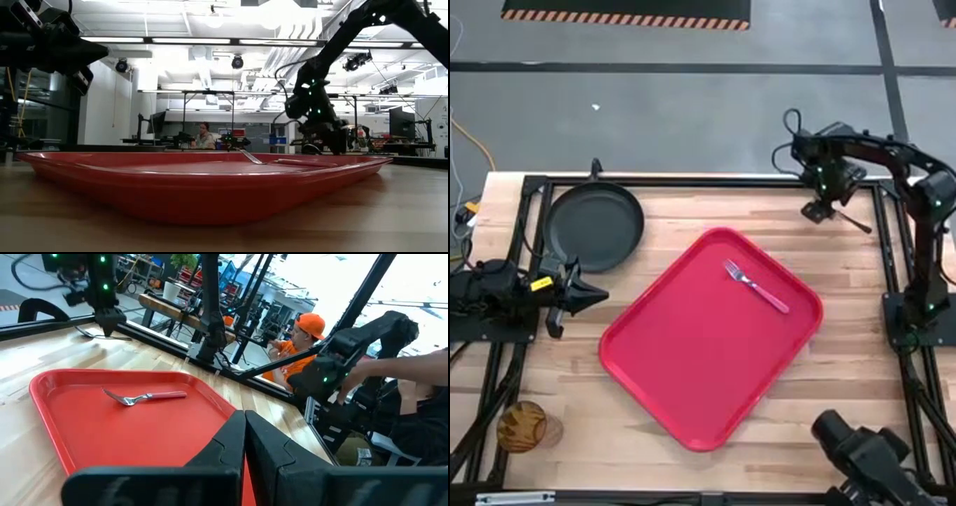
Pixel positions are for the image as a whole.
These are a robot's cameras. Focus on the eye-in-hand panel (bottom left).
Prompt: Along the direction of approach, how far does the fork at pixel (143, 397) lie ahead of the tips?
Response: 12.0 in.

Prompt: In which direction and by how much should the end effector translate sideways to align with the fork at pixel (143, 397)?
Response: Left 6.7 in.

